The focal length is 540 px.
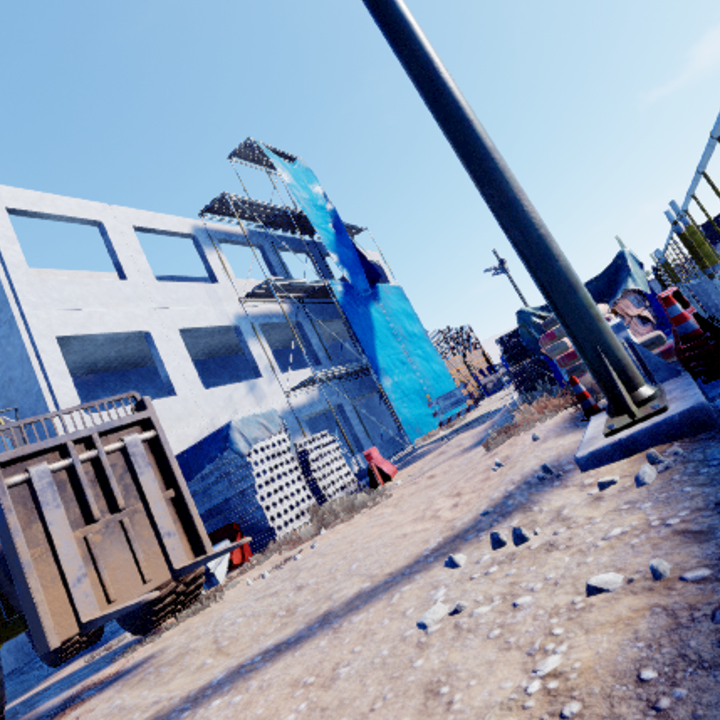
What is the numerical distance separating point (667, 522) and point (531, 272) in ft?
8.57

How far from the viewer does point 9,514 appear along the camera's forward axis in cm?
561

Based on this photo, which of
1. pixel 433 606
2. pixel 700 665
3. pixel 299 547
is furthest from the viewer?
pixel 299 547

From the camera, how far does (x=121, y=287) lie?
1656 centimetres

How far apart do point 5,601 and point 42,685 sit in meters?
3.39

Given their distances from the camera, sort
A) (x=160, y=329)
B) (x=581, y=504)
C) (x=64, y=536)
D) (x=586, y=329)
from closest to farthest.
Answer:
(x=581, y=504) < (x=586, y=329) < (x=64, y=536) < (x=160, y=329)

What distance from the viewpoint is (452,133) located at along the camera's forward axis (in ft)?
15.4

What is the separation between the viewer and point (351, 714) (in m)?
2.38

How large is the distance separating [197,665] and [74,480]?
95.6 inches

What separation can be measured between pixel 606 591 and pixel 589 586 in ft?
0.22

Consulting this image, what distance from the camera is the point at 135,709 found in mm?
4711

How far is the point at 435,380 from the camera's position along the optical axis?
90.6 feet

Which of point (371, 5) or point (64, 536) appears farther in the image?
point (64, 536)

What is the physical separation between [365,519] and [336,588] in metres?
4.33

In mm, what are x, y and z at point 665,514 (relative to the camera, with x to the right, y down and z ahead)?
(1432, 709, 2519)

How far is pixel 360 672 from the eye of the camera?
276cm

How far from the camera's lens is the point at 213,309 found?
1945cm

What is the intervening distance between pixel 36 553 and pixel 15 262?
11.1 meters

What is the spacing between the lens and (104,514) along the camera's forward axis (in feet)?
21.2

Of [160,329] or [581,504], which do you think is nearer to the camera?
[581,504]

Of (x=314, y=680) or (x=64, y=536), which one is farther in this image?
(x=64, y=536)

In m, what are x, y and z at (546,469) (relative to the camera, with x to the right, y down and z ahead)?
(1.47, 0.83, 4.24)

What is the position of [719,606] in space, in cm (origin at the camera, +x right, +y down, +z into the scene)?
(110, 75, 167)
